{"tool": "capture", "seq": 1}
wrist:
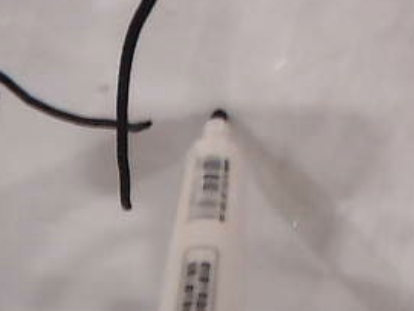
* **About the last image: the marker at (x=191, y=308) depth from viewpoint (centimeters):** 11.7
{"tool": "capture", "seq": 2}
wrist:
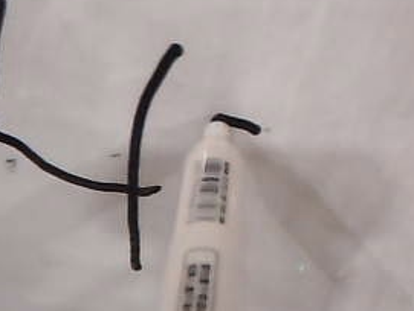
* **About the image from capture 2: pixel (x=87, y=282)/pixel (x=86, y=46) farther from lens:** pixel (x=87, y=282)
